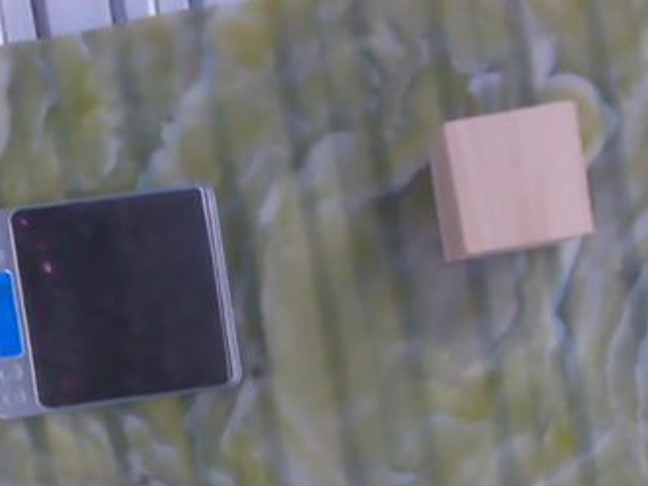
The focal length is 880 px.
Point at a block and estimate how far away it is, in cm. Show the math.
Pixel: (506, 155)
Endpoints: (498, 114), (522, 249)
Size in the image = sqrt((522 - 498)^2 + (249 - 114)^2) = 137 px
Actual size ≈ 6.2 cm
Depth = focal length * actual size / size in the image = 880 * 6.2 / 137 = 39.8 cm
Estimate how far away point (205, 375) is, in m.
0.449
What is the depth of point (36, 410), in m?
0.448
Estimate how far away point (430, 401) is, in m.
0.462
